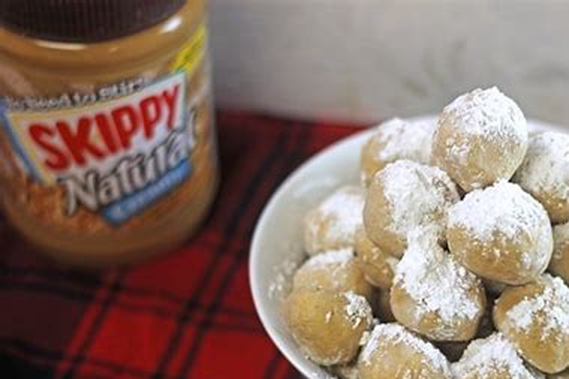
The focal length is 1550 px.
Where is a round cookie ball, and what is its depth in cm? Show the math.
Location: (436, 292)
Edges: (409, 238), (464, 339)
Size in the image = √((464 - 409)² + (339 - 238)²) = 115 px
Actual size ≈ 3.7 cm
Distance from the camera = focal length × actual size / size in the image = 1550 × 3.7 / 115 = 49.9 cm
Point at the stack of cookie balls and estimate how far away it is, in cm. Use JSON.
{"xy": [479, 268], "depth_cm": 49.7}
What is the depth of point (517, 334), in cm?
50.0
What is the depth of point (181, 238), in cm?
65.3
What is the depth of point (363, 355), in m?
0.513
